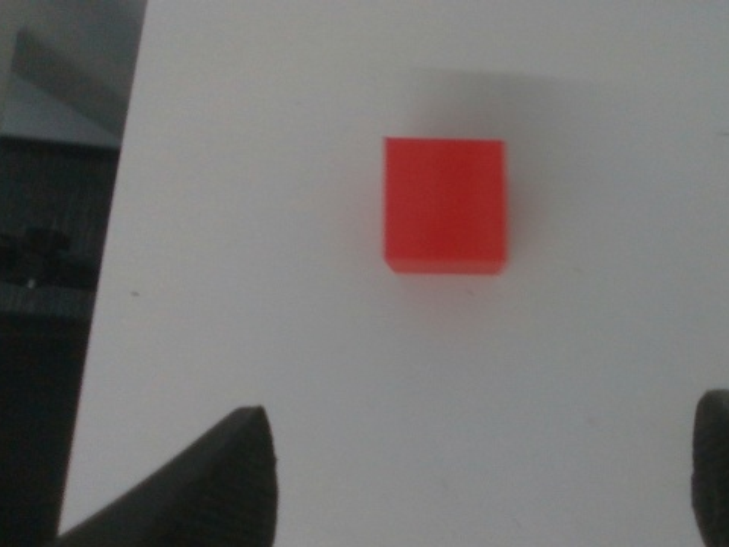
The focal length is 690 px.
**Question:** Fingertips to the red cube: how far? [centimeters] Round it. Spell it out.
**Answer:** Seventeen centimetres

